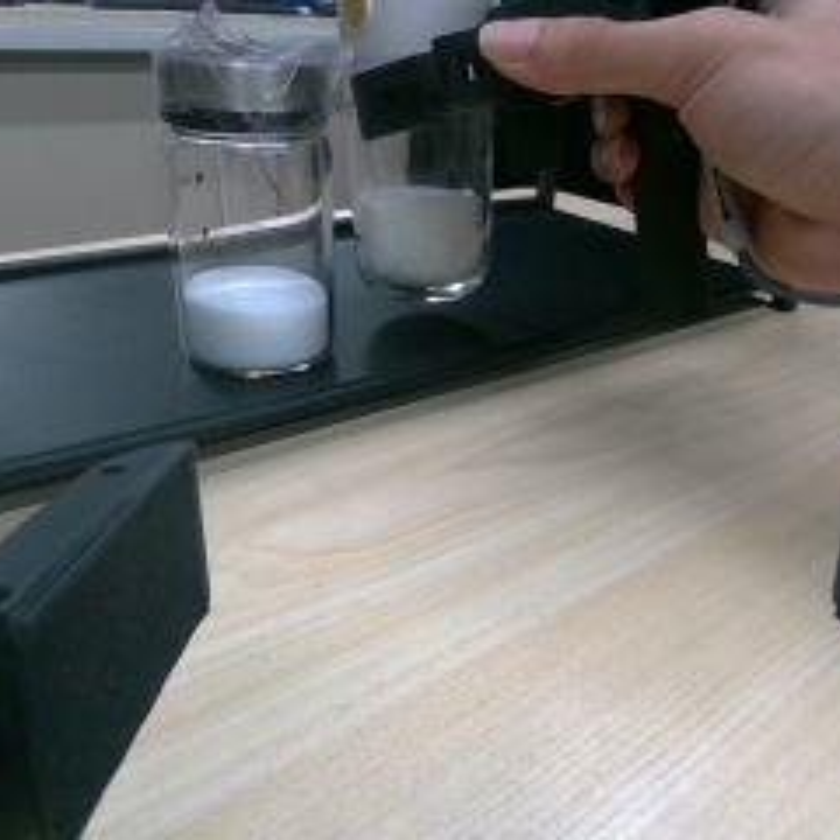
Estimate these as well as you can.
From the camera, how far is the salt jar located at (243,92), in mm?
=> 234 millimeters
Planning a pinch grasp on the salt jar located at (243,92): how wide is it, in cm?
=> 5.1 centimeters
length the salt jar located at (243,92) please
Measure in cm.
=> 11.0 centimeters
